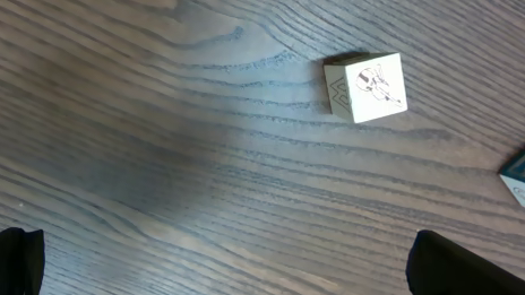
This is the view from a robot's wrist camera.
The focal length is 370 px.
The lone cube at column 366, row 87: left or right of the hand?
right
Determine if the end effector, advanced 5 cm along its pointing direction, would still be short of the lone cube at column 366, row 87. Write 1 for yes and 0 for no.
1
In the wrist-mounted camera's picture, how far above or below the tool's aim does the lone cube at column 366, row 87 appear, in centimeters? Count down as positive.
-0.5
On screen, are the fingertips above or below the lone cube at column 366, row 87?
below
